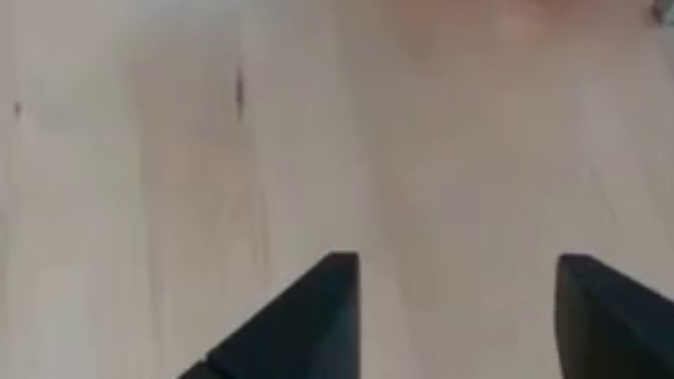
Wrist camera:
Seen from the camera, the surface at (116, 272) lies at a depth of 30 centimeters.
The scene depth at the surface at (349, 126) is 37 centimeters.
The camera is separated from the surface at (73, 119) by 33 centimeters.
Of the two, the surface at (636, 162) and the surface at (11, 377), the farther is the surface at (636, 162).
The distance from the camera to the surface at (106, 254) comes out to 31 centimeters.
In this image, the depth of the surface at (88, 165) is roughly 32 centimeters.
